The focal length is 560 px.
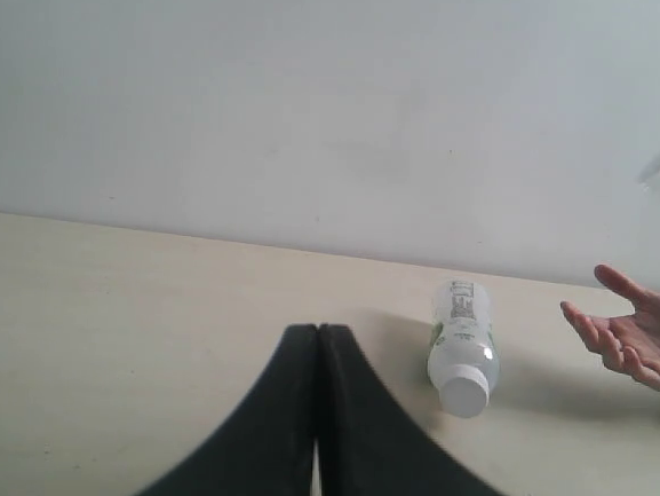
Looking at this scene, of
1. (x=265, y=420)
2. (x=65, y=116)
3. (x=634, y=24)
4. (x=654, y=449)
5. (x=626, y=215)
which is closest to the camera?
(x=265, y=420)

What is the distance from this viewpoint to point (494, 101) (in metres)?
0.701

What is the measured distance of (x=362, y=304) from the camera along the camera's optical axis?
2.110ft

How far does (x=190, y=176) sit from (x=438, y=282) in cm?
34.6

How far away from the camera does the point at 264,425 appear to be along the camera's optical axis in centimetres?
7.9

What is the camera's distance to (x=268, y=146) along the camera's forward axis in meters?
0.673

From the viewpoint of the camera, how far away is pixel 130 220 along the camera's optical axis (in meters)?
0.685

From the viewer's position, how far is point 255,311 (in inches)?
22.72

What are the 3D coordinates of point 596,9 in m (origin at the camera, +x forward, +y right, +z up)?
(0.667, 0.316, 0.283)

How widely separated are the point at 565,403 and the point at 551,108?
0.369m

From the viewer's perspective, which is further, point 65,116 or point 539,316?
point 539,316

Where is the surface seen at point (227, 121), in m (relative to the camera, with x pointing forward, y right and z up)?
(0.649, -0.120, 0.147)

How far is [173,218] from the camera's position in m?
0.694

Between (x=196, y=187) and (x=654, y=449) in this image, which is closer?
(x=654, y=449)

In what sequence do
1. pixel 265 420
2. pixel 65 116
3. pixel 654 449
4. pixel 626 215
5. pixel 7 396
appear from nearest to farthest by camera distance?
pixel 265 420
pixel 7 396
pixel 654 449
pixel 65 116
pixel 626 215

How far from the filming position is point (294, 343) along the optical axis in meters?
0.106

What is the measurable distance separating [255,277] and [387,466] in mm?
577

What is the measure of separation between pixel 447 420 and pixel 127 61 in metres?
0.483

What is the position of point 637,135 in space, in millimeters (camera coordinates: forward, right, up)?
(761, 410, 150)

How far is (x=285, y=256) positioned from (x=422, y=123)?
239 millimetres

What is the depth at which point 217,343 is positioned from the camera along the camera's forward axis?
512 mm

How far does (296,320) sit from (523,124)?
39.2 cm

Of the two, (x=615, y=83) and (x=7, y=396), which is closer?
(x=7, y=396)
